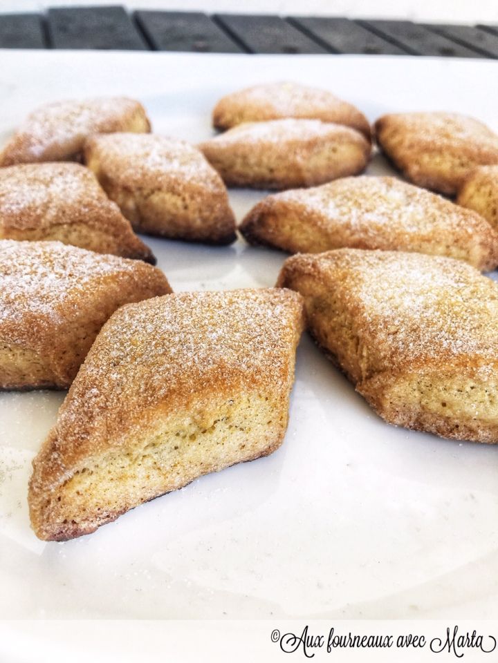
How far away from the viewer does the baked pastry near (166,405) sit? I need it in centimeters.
17.2 cm or so.
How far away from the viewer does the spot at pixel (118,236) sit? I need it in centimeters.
22.7 cm or so.
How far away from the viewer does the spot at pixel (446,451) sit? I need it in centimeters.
18.7 cm or so.
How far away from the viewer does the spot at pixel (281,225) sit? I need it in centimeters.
23.9 cm or so.
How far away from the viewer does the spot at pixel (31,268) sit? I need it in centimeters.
19.8 cm or so.
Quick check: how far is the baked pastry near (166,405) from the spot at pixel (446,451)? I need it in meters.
~0.058 m
